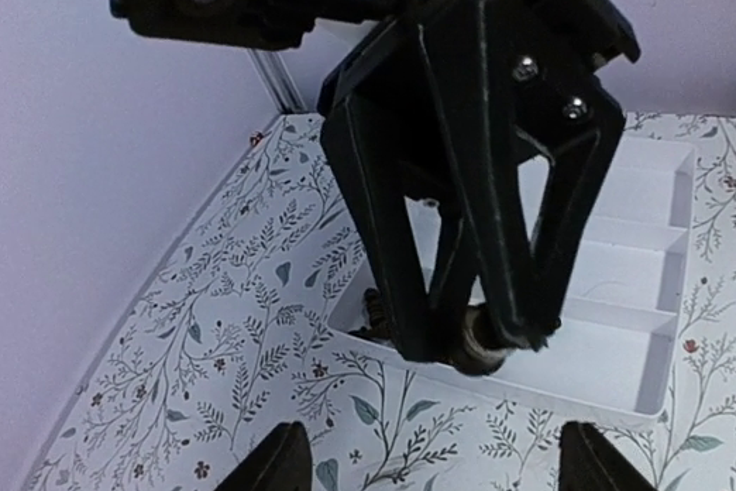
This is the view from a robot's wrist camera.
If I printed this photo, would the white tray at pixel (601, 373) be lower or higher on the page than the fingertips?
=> Higher
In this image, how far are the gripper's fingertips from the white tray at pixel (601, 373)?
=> About 10.5 in
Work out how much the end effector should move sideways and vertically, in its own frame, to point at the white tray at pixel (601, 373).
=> Right: 4.8 in, down: 6.4 in
